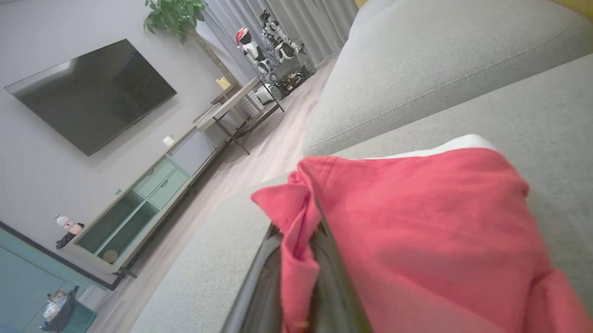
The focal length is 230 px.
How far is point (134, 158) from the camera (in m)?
2.191
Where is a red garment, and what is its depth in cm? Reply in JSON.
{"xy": [433, 227], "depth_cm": 11.0}
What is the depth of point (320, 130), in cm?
56.0
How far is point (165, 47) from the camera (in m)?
2.748
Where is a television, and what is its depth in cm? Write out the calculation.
Position in the image: (91, 95)
Opposite edges: (69, 60), (121, 132)
Size in the image = √((121 − 69)² + (132 − 60)²) = 89 px
True size ≈ 74.9 cm
Depth = focal length × true size / size in the image = 230 × 74.9 / 89 = 193.6 cm
